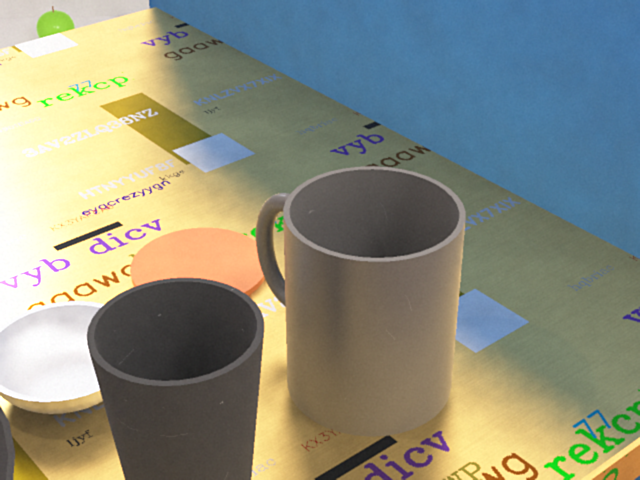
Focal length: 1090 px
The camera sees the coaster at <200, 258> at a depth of 68 centimeters.
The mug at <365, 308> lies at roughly 51 centimeters from the camera.
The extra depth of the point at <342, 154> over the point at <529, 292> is 15 centimeters.
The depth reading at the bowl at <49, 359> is 60 centimeters.
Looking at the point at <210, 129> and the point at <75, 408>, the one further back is the point at <210, 129>.
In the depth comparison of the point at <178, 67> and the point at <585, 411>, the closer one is the point at <585, 411>.
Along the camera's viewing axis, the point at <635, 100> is 65 centimeters out.
